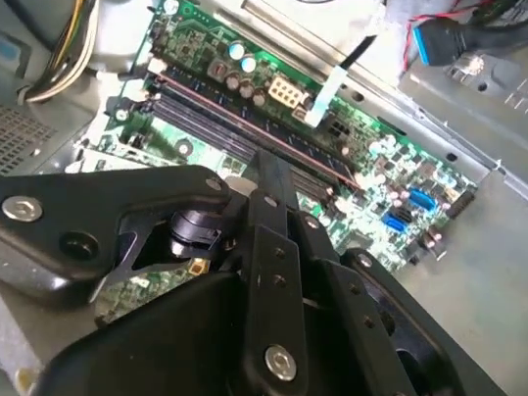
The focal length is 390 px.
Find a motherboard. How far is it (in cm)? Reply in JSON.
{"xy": [216, 99], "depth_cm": 21.5}
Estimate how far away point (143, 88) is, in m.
0.22
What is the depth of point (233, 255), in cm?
10.0
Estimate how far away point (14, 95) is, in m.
0.22
